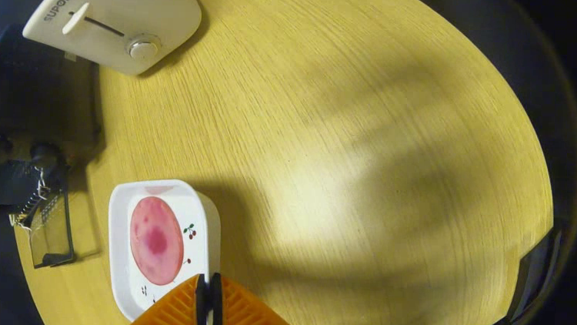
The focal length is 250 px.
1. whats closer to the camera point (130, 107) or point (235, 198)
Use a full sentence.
Out of point (130, 107) and point (235, 198), closest to the camera is point (235, 198).
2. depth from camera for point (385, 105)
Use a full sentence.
Point (385, 105) appears at a camera distance of 16.5 centimeters.
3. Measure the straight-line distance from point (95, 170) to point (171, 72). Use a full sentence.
Point (95, 170) and point (171, 72) are 18.2 centimeters apart.
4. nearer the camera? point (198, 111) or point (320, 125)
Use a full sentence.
Between point (198, 111) and point (320, 125), the lens is nearest to point (320, 125).
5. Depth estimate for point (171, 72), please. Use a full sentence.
Point (171, 72) is at a depth of 23.7 centimeters.
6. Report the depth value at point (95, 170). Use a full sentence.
In this image, the depth of point (95, 170) is roughly 26.0 centimeters.
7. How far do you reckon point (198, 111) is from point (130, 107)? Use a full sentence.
The real-world distance between point (198, 111) and point (130, 107) is approximately 11.3 centimeters.
